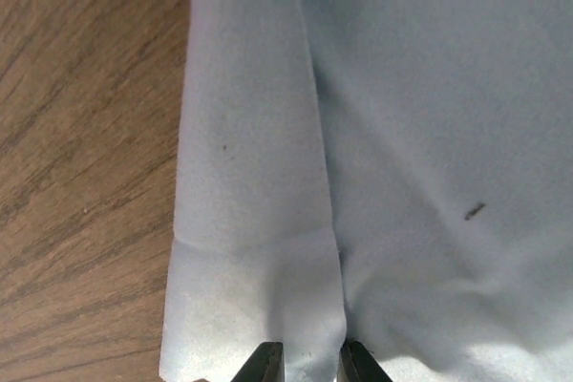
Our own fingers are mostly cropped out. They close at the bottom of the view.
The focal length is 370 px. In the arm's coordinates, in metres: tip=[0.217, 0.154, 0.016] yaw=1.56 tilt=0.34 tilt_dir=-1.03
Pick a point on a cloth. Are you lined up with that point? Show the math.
Cloth: pixel (393, 180)
Spot straight below the gripper: (311, 358)
Error right in the picture ≈ 0.013 m
Error up in the picture ≈ 0.052 m
Picture right, in the arm's axes = (cos(yaw), sin(yaw)) = (cos(1.56), sin(1.56)) = (0.011, 1.000)
Picture up, in the arm's axes = (-sin(yaw), cos(yaw)) = (-1.000, 0.011)
Move = error right · picture right + error up · picture up = 0.013 · (0.011, 1.000) + 0.052 · (-1.000, 0.011) = (-0.052, 0.014) m
Target = tip + move = (0.217, 0.154) + (-0.052, 0.014) = (0.165, 0.168) m
Distance to move = √((-0.052)² + 0.014²) = 0.054 m
Lined up (within 0.02 m)? 0.054 ≥ 0.02, so no
